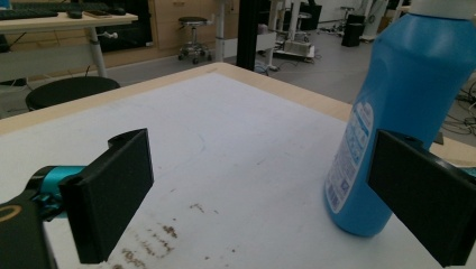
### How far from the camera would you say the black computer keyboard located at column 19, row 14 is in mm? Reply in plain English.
Looks like 1081 mm.

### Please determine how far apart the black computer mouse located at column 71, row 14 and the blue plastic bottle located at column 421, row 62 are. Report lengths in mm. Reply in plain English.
It comes to 1505 mm.

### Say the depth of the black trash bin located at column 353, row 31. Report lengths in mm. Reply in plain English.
Close to 3465 mm.

